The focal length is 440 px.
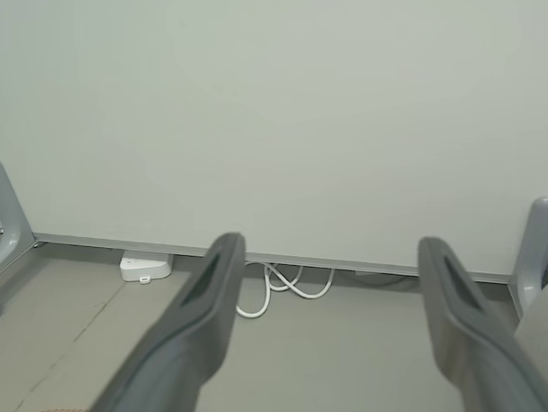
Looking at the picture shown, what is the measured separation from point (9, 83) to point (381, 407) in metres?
0.77

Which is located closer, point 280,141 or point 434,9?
point 434,9

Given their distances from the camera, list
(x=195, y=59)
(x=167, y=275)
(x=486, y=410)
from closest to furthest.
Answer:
(x=486, y=410)
(x=195, y=59)
(x=167, y=275)

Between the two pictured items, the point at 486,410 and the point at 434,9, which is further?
the point at 434,9

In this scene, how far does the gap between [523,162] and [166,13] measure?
545 millimetres

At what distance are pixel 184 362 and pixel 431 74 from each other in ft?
1.93

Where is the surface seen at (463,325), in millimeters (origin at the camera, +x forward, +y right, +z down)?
(75, 34, 22)

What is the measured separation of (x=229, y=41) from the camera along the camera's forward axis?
0.63m

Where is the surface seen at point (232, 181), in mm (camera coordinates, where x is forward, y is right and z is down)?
(751, -67, -40)

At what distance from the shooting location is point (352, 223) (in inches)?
28.94

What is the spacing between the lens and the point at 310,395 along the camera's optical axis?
646 millimetres

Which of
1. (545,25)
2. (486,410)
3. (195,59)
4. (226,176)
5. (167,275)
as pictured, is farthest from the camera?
(167,275)

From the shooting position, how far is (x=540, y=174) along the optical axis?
0.61 metres

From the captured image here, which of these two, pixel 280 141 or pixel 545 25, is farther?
pixel 280 141

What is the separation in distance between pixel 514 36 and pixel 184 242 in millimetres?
635

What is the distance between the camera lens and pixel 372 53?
58.7cm

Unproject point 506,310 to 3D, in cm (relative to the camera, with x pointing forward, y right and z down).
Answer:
(74.2, 41.9, 18.9)

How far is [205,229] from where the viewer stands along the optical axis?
0.82m

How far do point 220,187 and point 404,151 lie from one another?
31.0cm

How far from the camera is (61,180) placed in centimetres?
84.1

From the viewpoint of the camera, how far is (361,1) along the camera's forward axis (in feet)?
1.83

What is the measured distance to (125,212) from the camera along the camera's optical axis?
0.85 metres

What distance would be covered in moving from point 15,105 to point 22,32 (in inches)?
5.02
